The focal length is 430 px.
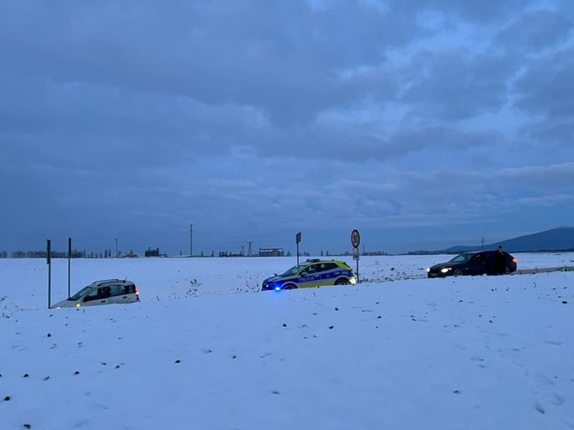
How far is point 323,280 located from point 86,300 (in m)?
9.48

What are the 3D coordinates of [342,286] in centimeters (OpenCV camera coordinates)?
(200, 257, 1519)

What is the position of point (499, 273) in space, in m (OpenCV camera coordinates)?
(11.36, 3.12, 22.10)

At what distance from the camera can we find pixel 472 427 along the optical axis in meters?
4.20

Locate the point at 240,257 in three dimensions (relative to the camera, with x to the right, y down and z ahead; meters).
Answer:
(-7.81, 7.25, 71.98)

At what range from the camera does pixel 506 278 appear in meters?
16.3

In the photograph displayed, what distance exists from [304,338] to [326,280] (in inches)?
449

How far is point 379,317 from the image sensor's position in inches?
365

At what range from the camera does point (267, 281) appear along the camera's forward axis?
19.3m

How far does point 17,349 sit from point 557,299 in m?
12.4

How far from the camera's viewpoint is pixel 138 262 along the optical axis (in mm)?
56974

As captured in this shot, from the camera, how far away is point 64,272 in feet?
134

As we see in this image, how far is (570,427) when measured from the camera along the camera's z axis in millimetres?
4123

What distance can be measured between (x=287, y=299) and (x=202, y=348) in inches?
195

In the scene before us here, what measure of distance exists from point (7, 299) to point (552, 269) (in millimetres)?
34979

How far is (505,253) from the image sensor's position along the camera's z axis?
2277 cm

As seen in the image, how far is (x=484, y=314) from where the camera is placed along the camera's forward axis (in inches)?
371

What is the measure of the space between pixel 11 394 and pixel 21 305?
1985 centimetres
